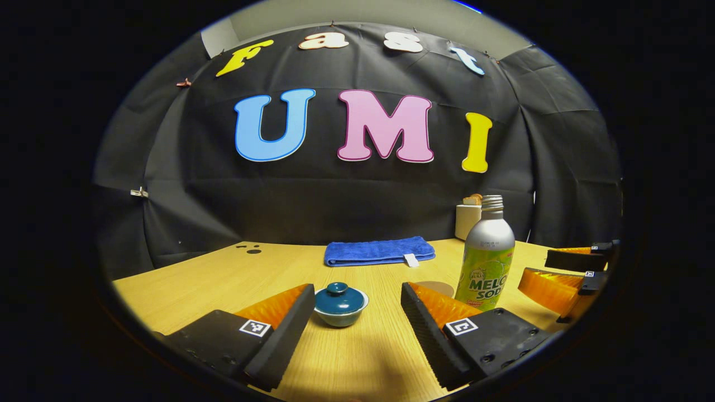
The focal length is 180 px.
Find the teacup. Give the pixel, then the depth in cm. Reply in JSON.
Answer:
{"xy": [341, 304], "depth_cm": 18.6}

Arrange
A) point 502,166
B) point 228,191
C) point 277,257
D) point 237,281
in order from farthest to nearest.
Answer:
point 502,166 > point 228,191 > point 277,257 > point 237,281

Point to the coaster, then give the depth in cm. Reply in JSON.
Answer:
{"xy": [438, 287], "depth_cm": 28.3}

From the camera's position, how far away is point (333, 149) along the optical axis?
0.592m

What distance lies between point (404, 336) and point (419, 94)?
82.4 cm

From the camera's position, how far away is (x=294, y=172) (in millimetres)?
599

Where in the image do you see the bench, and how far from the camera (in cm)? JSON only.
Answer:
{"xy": [212, 276], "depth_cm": 29.1}

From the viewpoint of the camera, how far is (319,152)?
0.588m

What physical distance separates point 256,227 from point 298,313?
2.166 feet

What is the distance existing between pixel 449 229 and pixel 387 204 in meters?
0.348

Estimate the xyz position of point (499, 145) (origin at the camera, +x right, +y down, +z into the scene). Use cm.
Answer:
(68.3, -32.2, 60.7)

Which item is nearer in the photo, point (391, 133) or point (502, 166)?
point (391, 133)

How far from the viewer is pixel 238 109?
0.489 metres

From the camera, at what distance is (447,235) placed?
2.458 ft

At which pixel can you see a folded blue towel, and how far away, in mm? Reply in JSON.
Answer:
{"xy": [379, 251], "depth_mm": 530}

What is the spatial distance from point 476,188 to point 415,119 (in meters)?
0.444

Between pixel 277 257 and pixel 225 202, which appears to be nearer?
pixel 277 257

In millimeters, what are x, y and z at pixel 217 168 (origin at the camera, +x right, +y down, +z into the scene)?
(-557, -162, 544)

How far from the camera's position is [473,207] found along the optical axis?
58.6 centimetres

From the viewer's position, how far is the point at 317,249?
0.647 meters

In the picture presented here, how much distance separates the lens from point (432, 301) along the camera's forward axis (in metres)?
0.102
